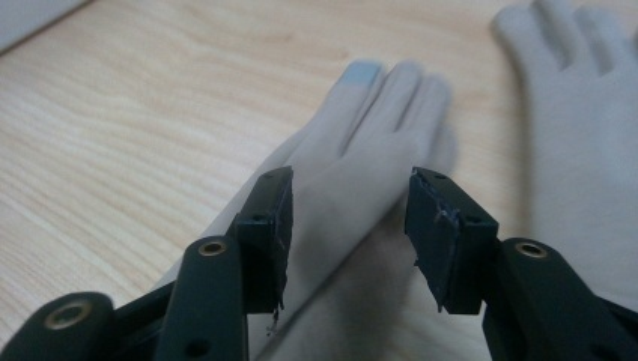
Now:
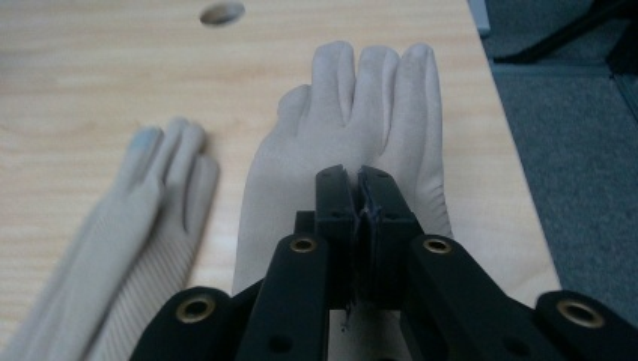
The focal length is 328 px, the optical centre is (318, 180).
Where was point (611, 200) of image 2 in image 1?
out of view
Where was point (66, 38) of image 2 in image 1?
out of view
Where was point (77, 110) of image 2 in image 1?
[274, 15]
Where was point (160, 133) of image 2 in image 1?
[386, 73]
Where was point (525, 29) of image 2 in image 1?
out of view
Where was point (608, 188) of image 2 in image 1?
out of view
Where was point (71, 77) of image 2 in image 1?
out of view
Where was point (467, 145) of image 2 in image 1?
out of view
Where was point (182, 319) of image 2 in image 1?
on the gripper
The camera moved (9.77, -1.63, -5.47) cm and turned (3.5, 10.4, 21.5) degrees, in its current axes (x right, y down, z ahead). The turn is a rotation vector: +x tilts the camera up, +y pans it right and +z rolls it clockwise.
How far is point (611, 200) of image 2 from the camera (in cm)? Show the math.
Same point in image 1: out of view, so can't triangulate
Depth by eye ~ 84.1 cm
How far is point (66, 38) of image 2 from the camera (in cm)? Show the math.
Same point in image 1: out of view, so can't triangulate
Depth by eye ~ 35.6 cm
